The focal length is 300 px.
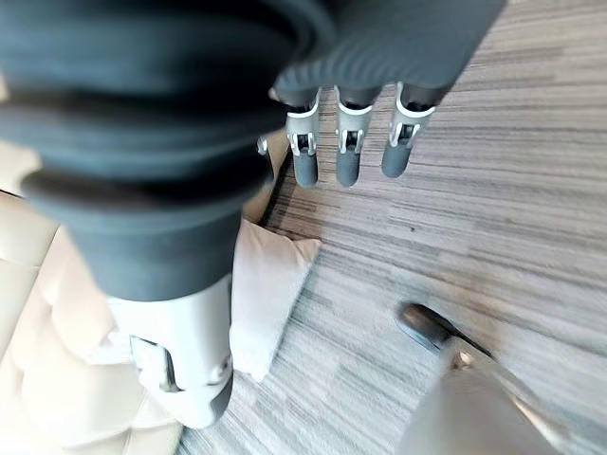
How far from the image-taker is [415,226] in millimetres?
609

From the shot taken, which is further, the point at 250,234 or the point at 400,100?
the point at 250,234

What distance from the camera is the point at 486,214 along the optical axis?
0.543 meters

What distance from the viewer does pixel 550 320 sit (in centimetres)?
47.1

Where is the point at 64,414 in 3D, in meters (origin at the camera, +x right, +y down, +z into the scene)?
(-0.479, 0.367, 0.633)

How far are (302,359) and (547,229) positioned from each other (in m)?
0.535

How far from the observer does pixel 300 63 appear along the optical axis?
0.235 feet

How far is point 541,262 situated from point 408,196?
0.813 ft

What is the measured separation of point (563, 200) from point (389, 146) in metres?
0.507

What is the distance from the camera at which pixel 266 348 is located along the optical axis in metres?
0.747

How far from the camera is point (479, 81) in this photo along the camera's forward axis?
58.4 cm

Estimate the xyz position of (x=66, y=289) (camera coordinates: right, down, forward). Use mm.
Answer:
(-441, 95, 595)

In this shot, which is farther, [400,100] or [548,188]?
[548,188]

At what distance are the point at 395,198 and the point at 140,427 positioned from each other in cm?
84.4

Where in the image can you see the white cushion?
(266, 289)

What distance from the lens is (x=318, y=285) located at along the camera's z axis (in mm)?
703

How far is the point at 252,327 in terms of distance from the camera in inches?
29.87

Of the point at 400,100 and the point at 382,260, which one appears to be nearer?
the point at 400,100
